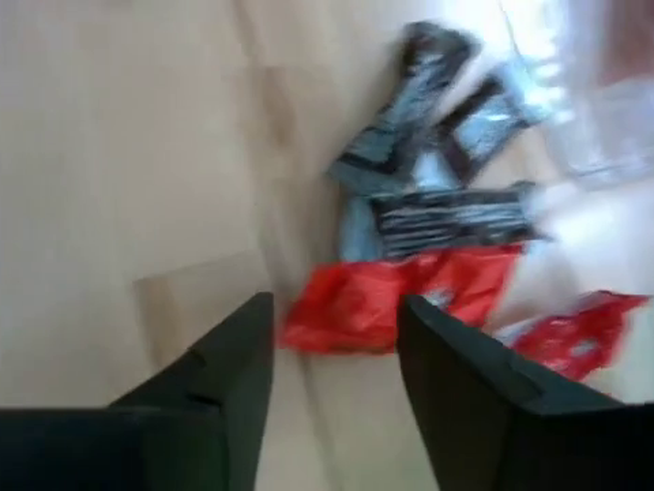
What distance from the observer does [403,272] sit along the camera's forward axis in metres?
0.147

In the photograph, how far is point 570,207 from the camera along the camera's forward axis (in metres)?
0.208

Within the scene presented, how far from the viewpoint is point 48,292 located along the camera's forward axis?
11.9 cm

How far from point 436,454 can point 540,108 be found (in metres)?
0.178

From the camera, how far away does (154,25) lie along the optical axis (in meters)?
0.143

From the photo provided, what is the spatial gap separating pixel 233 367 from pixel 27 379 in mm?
80

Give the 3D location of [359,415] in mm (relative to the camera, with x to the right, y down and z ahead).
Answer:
(11, 57, 149)

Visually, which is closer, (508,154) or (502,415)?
(502,415)

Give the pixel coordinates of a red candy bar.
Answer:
[395, 300]

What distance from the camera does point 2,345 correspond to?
0.368ft

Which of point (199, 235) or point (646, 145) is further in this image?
point (646, 145)

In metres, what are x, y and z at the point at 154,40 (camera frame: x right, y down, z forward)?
(-0.057, -0.067, 0.142)

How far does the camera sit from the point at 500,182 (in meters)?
0.193

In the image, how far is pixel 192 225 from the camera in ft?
0.451

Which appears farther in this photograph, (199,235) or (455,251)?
(455,251)

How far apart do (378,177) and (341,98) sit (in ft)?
0.123

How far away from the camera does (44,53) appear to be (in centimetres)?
12.8

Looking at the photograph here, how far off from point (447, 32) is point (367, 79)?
0.037 metres
